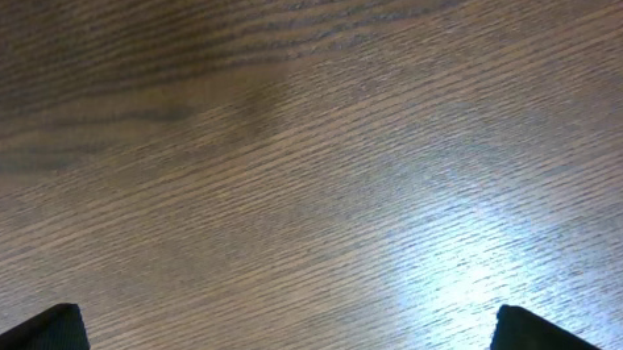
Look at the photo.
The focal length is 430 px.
depth reading for the spot at (457, 205): 18.2 cm
distance from camera to the spot at (277, 73): 16.4 cm
proximity winner the spot at (481, 241) vs the spot at (63, 51): the spot at (63, 51)
the spot at (63, 51) / the spot at (277, 73) distance: 8.1 cm
the spot at (515, 134) depth estimate: 17.8 cm
the spot at (246, 283) range from camera: 18.1 cm
